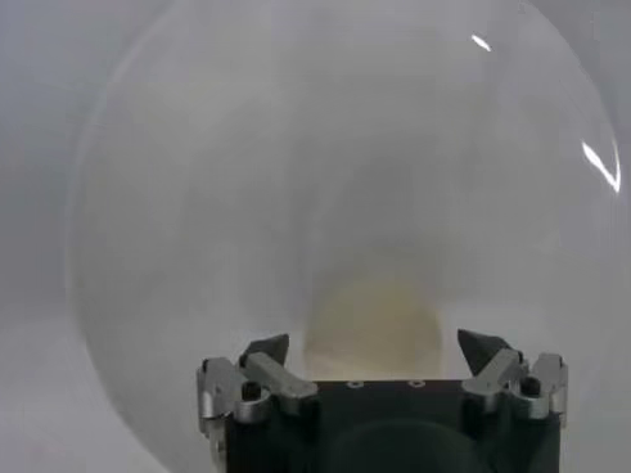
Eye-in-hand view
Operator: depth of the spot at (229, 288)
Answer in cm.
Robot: 23.0 cm
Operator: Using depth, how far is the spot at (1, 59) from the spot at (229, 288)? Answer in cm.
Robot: 15.0 cm
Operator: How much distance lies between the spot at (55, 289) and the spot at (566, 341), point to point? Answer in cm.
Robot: 30.5 cm
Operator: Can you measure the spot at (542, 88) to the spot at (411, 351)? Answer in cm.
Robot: 17.4 cm
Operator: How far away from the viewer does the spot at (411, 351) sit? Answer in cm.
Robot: 24.8 cm
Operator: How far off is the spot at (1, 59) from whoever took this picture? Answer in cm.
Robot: 21.3 cm
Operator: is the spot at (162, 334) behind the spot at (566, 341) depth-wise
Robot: No
